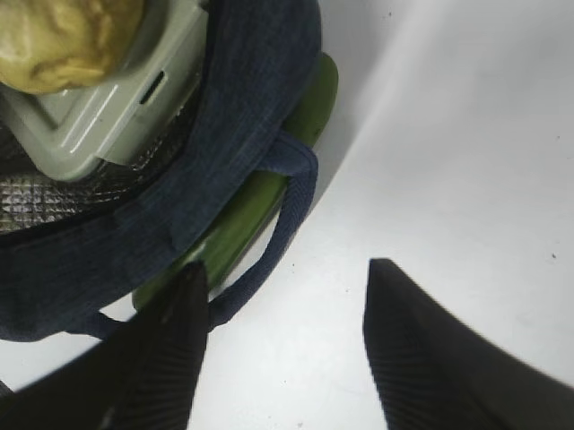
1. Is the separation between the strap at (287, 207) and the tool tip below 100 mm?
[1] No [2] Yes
1
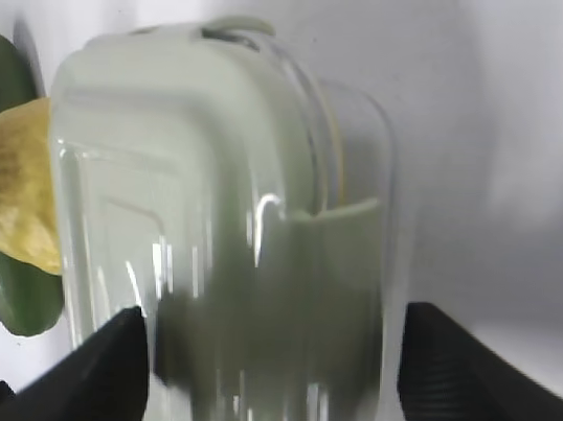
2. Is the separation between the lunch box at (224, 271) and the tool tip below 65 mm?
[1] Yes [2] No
1
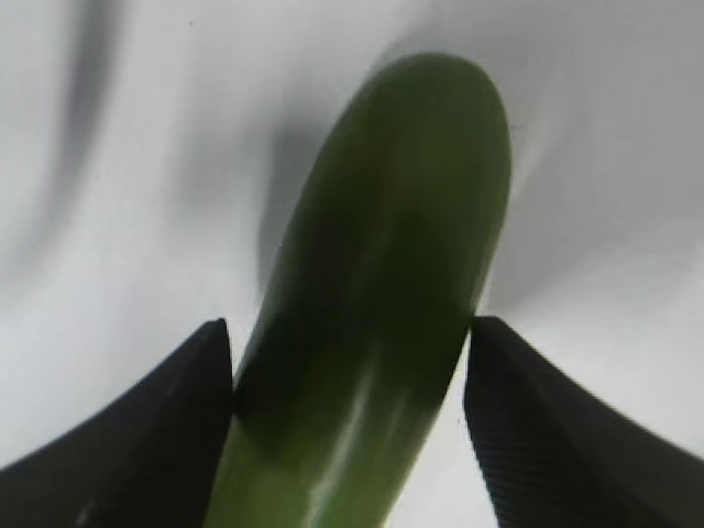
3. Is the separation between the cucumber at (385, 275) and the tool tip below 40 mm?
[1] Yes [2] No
1
